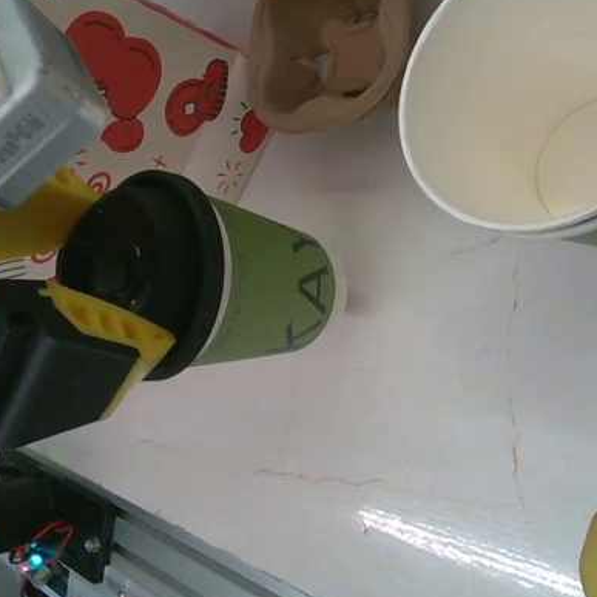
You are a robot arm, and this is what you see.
When swapping the black lid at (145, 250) and the cup, which object travels toward the left of the frame: the black lid or the cup?
The cup

To line up the gripper with the cup, which way, right or left, should the cup be moved in the camera's view?
Left

If a printed copy of the photo were rotated by 180 degrees once, where would the black lid be, right or left?
Right

